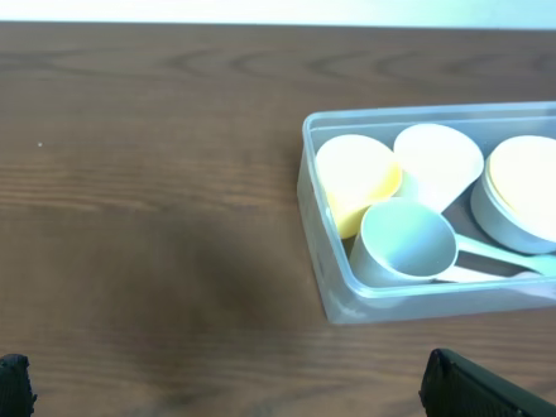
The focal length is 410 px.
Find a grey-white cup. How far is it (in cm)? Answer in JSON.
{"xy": [406, 244], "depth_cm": 36.5}
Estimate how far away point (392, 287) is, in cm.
29.4
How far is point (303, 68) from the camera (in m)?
0.574
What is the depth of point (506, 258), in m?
0.410
